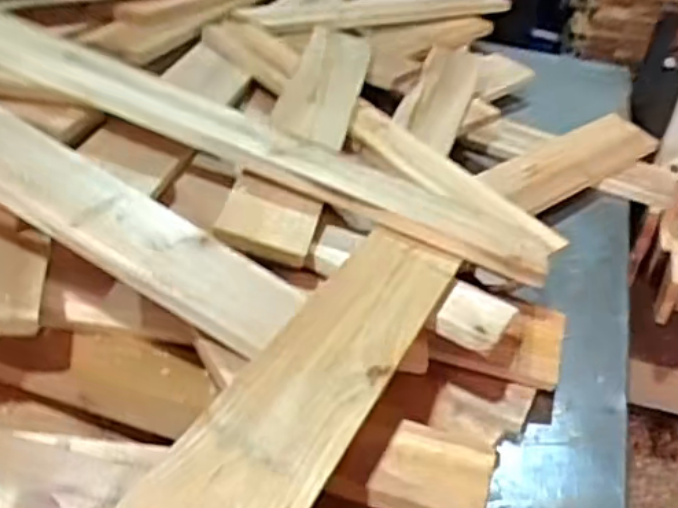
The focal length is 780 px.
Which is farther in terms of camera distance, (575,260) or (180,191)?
(575,260)

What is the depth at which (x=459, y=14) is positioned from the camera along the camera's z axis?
1277 mm

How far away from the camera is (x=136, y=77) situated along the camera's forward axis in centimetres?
73.1

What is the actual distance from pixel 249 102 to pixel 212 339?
47.7 centimetres

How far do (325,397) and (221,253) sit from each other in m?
0.158

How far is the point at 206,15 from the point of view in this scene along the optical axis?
1.031 metres

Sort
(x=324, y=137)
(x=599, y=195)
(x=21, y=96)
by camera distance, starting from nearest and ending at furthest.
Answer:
(x=21, y=96)
(x=324, y=137)
(x=599, y=195)

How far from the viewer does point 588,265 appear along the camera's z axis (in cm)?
90.0

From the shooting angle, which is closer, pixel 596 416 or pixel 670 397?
pixel 596 416

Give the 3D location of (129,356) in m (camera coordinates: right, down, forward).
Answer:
(-0.158, 0.077, 0.590)

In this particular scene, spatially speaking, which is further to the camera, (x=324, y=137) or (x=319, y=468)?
(x=324, y=137)

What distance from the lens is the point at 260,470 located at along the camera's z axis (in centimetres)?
42.2

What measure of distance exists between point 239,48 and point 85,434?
1.783 feet

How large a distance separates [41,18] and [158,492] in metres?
0.721

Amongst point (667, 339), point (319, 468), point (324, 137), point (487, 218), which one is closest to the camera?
point (319, 468)

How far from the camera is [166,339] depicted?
2.038 ft

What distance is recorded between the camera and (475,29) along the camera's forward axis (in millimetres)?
1288

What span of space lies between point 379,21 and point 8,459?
89.6cm

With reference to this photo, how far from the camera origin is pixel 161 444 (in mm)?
555

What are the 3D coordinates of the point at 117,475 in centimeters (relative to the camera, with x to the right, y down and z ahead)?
(-15.1, 15.1, 53.1)

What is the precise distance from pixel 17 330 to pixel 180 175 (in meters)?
0.239

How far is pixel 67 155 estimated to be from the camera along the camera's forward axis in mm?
600

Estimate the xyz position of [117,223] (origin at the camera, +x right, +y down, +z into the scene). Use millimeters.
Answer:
(-158, -22, 560)
